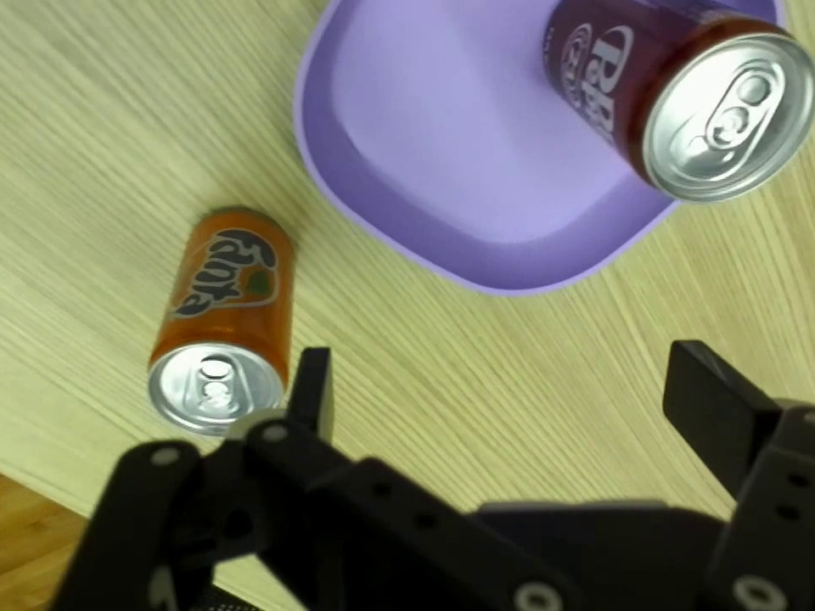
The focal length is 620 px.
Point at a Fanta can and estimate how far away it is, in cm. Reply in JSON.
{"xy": [217, 366], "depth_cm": 24.2}
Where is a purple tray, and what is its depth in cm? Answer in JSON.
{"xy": [455, 158], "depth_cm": 30.5}
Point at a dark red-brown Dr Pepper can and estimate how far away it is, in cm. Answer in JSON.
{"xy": [685, 77], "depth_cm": 18.2}
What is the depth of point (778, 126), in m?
0.192
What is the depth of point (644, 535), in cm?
8.8
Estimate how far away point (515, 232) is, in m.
0.334
